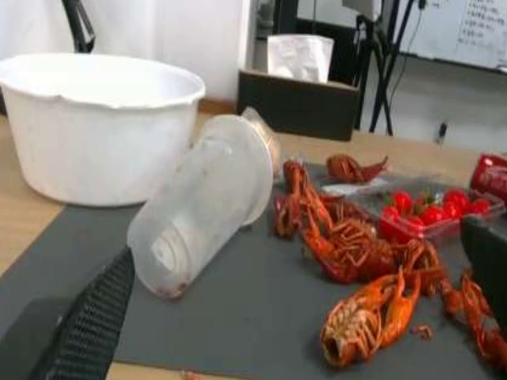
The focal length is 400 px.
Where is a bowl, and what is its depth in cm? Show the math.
Position in the image: (101, 123)
Endpoints: (10, 126), (191, 134)
Size in the image = √((191 - 10)² + (134 - 126)²) = 181 px
Physical size ≈ 18.2 cm
Distance from the camera = focal length × physical size / size in the image = 400 × 18.2 / 181 = 40.2 cm
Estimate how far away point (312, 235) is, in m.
0.374
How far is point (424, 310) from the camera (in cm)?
34.4
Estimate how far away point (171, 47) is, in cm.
78.2
